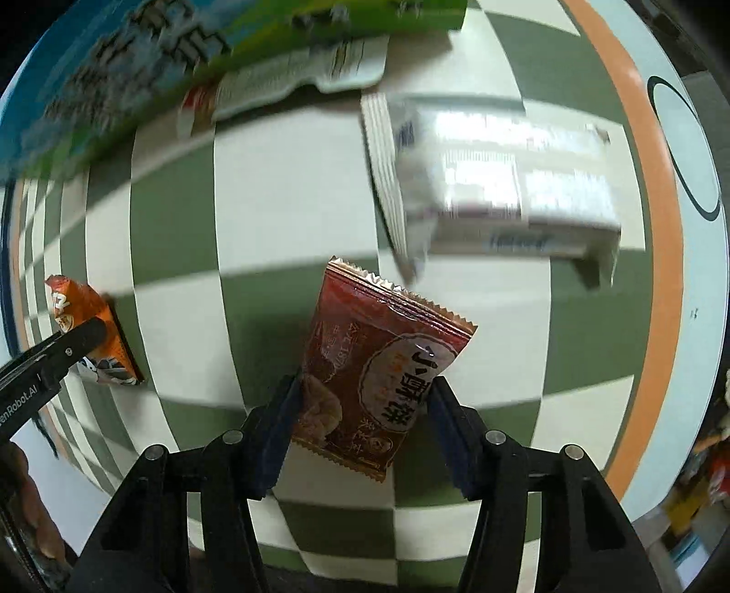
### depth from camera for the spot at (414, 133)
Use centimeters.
9.3cm

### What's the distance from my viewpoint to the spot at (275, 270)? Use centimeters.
12.2cm

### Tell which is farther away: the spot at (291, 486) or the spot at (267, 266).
The spot at (291, 486)

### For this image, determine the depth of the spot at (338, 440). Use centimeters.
11.4cm

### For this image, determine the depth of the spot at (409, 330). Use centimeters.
10.1cm

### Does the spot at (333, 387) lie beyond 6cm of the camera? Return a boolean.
True

